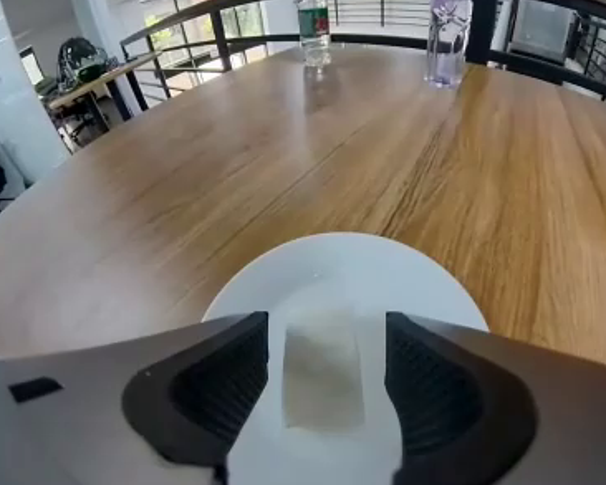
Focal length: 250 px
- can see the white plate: Yes.
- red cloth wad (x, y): Red cloth wad not visible.
